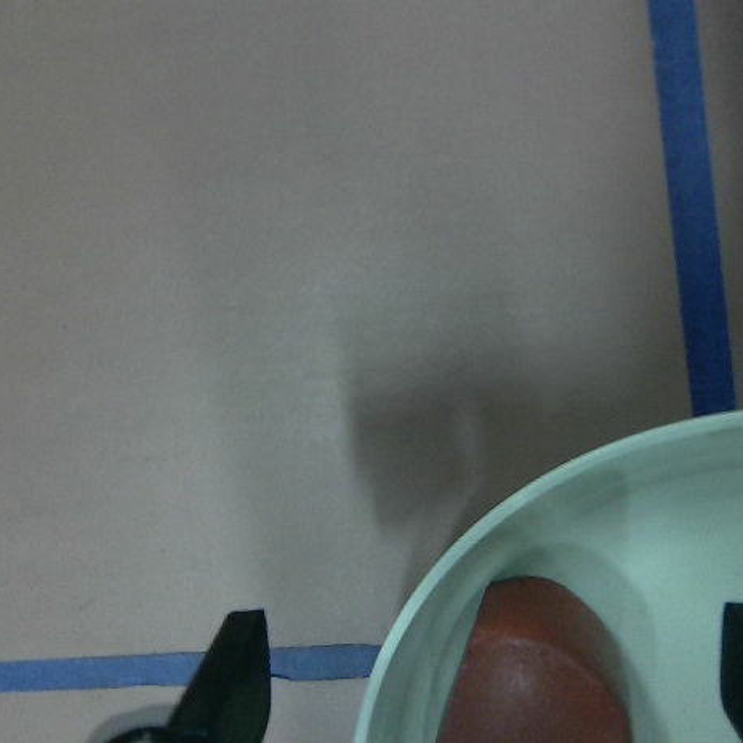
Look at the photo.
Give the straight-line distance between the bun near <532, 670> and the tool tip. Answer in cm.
1.4 cm
